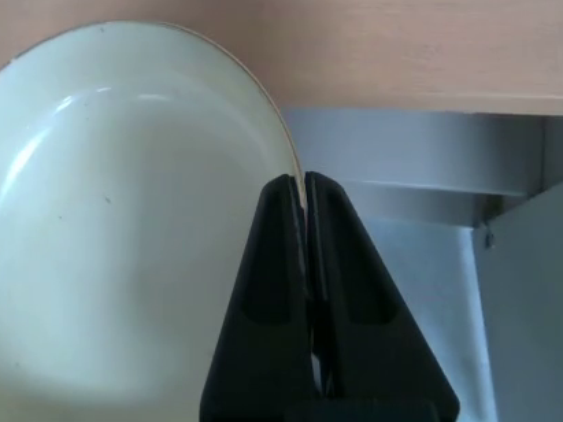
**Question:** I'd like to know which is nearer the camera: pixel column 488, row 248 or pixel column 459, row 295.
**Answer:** pixel column 488, row 248

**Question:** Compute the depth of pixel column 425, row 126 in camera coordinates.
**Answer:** 524 mm

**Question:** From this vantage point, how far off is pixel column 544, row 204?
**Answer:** 458 mm

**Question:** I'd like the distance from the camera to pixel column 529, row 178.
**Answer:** 506 mm

